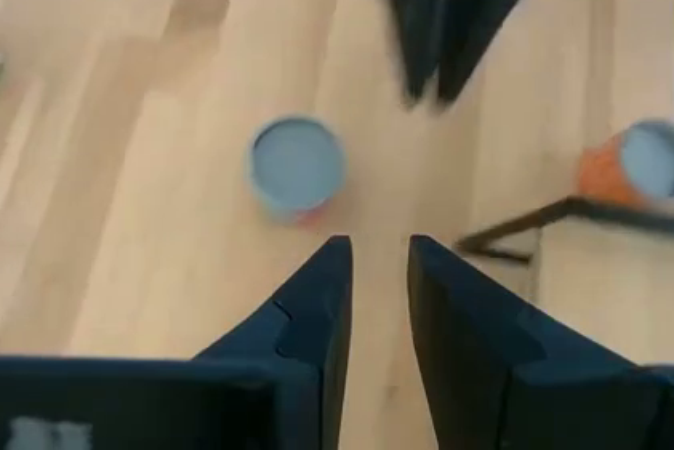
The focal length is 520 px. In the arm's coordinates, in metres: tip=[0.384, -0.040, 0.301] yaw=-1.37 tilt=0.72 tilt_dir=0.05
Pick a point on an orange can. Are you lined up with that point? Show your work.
Orange can: at (644, 162)
Spot straight below the gripper: (291, 334)
Error right in the image: about 0.264 m
Error up in the image: about 0.122 m
Image right, in the arm's axes = (cos(yaw), sin(yaw)) = (cos(-1.37), sin(-1.37)) = (0.199, -0.980)
Image up, in the arm's axes = (-sin(yaw), cos(yaw)) = (0.980, 0.199)
Move = error right * image right + error up * image up = 0.264 * (0.199, -0.980) + 0.122 * (0.980, 0.199) = (0.172, -0.234) m
Target = tip + move = (0.384, -0.040) + (0.172, -0.234) = (0.556, -0.274) m
Length of the move = sqrt(0.172^2 + (-0.234)^2) = 0.290 m
Lined up (within 0.02 m)? 0.290 >= 0.02, so no
